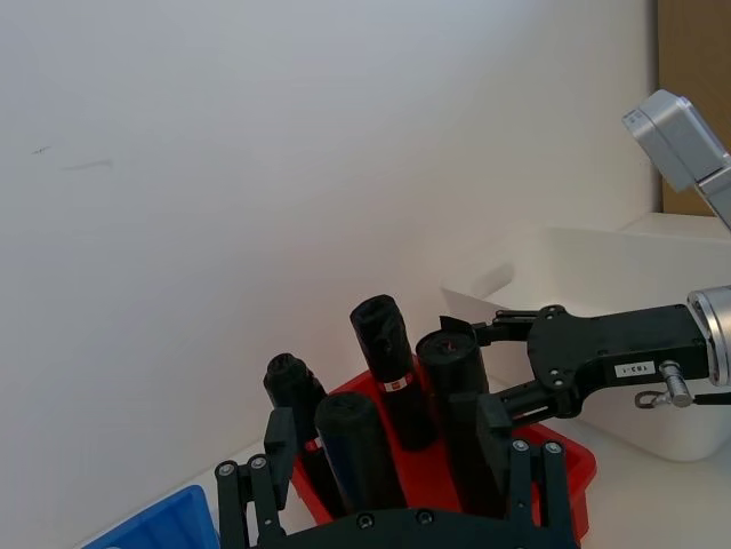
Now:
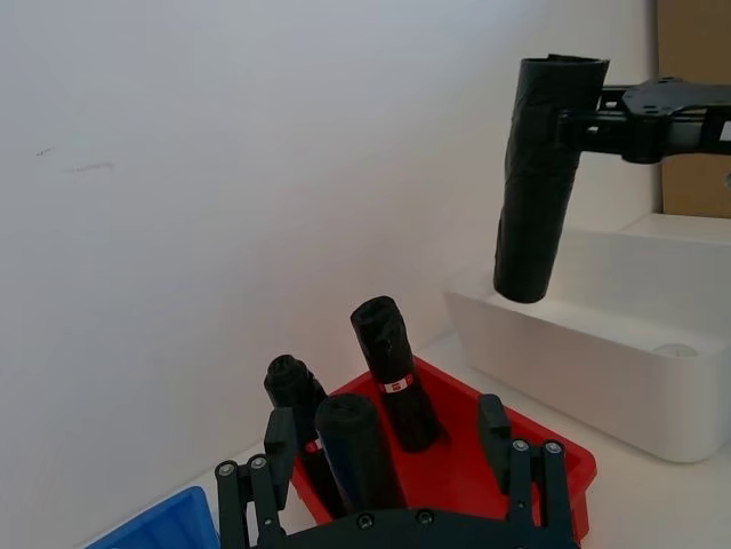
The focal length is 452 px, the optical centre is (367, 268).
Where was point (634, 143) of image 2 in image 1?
moved
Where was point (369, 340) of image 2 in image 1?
[368, 339]
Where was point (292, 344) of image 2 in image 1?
[292, 343]
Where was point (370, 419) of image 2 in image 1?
[370, 418]
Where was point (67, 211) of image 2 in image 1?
[66, 209]
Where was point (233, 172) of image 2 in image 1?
[232, 170]
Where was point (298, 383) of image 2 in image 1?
[298, 382]
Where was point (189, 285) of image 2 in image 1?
[188, 284]
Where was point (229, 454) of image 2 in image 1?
[228, 453]
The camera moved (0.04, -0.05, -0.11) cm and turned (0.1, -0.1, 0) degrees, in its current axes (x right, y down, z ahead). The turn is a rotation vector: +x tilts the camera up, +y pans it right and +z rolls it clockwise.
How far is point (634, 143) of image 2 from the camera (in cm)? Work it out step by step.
In image 1: it moved, so can't triangulate
Depth: about 23.3 cm
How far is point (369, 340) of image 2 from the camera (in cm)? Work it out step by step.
In image 1: (368, 339)
Lens distortion: small
With the camera's turn undone = (368, 339) rotated by (-0.1, 0.1, 0) degrees = (369, 340)
Parallax in x = 369 - 369 = 0 px, too small to triangulate
Depth: about 39.3 cm
